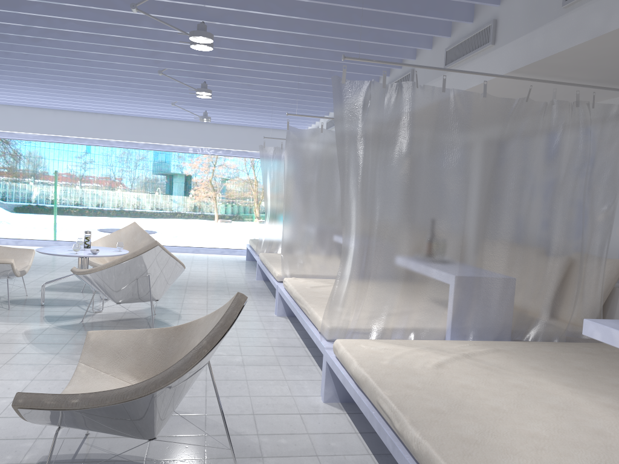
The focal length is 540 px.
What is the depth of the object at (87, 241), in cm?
515.7
